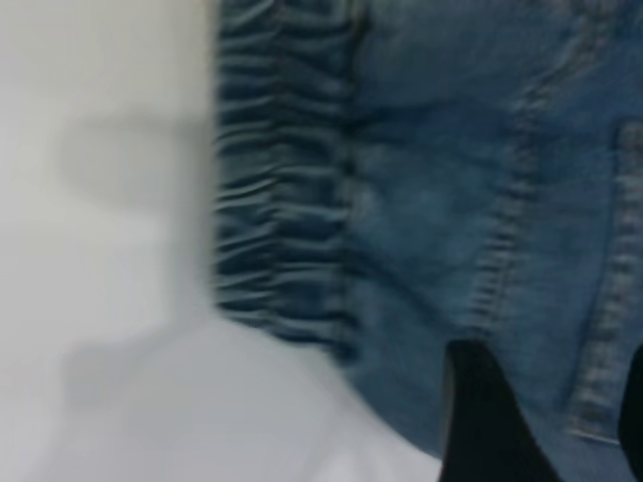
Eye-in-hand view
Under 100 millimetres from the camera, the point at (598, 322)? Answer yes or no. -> No.
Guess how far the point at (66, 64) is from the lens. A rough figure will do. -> 191 millimetres.
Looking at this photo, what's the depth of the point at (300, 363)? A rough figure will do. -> 214 millimetres.
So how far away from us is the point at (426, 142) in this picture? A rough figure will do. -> 204 millimetres.
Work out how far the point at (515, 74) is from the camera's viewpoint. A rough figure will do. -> 198 millimetres.
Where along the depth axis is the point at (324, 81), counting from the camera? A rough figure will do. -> 189 millimetres.
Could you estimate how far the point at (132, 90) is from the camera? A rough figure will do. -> 196 millimetres.
